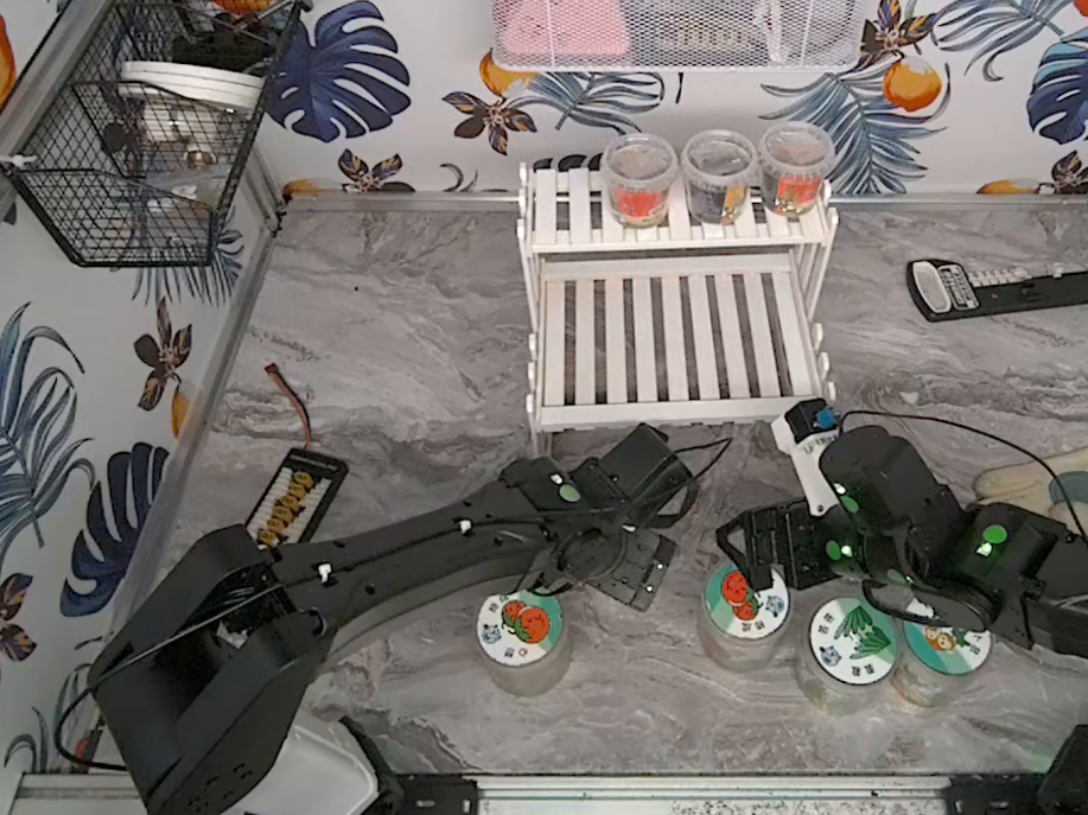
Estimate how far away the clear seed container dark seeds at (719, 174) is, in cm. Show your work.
Edge pixels: (719, 125), (719, 222)
Physical span ≈ 9.1 cm
Span in the image = 222 − 125 = 97 px
Focal length ≈ 890 px
Distance from the camera = focal length × physical span / span in the image = 890 × 9.1 / 97 = 83.5 cm
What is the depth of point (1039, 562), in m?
0.567
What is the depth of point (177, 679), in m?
0.455
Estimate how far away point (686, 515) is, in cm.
71.8
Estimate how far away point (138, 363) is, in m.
0.978
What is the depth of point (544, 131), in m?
1.198
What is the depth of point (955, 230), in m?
1.214
